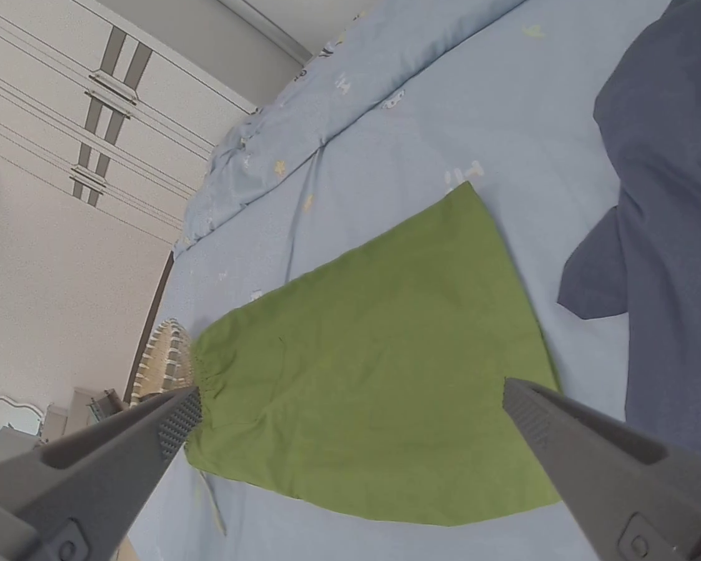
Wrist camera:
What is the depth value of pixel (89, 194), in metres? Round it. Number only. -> 1.71
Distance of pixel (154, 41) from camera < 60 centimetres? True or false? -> False
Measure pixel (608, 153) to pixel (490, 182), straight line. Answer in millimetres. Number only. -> 121
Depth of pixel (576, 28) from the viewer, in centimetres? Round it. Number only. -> 26
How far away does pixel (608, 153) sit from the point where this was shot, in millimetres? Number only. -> 188
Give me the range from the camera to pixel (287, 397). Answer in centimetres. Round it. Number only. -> 34
